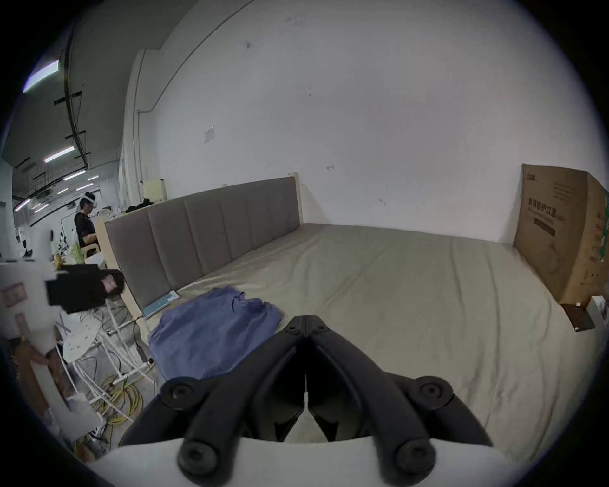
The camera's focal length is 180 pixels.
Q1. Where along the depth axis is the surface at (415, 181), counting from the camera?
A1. Around 33.8 in

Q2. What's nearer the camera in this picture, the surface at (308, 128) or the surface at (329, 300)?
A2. The surface at (329, 300)

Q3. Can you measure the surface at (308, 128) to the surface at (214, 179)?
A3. Around 50.8 in

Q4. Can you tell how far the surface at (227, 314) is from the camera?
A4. Around 18.0 in

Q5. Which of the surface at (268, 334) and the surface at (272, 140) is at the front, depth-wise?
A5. The surface at (268, 334)

